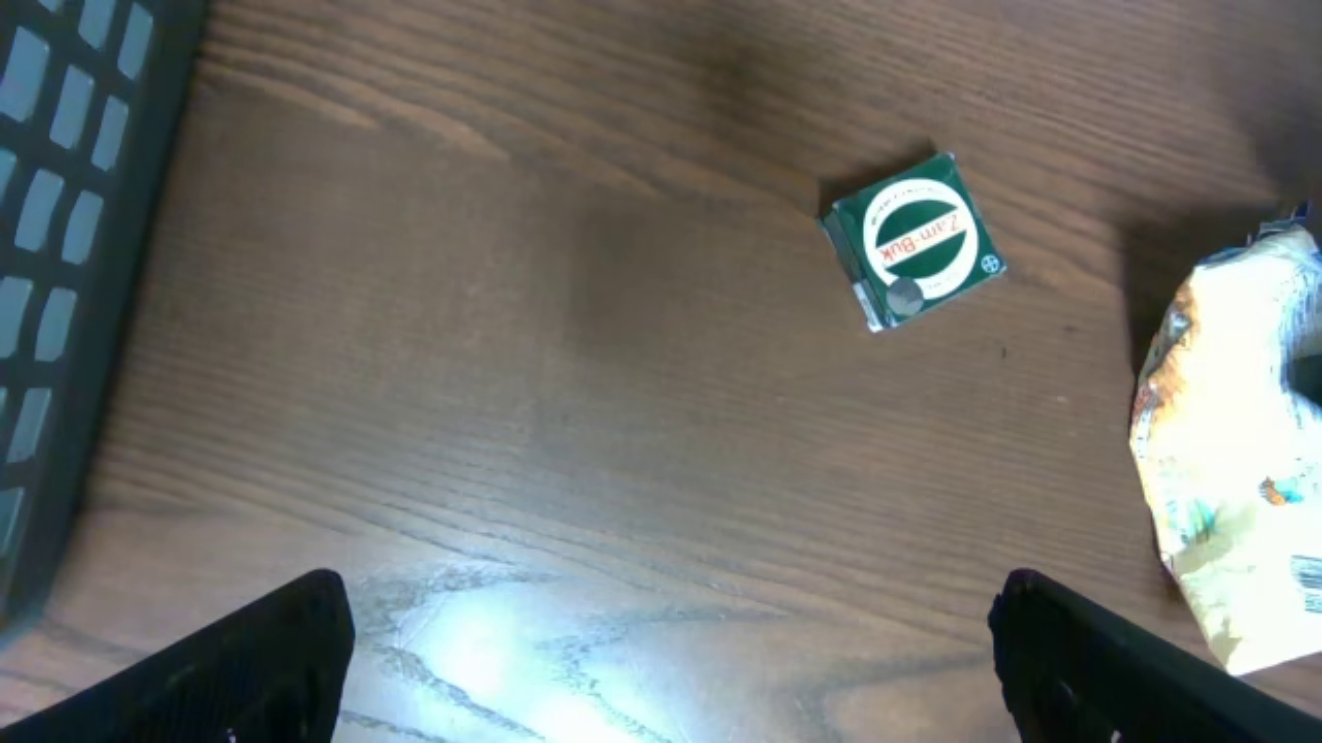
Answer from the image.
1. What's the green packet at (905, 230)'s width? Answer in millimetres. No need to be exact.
65mm
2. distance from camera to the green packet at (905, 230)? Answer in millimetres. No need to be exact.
306mm
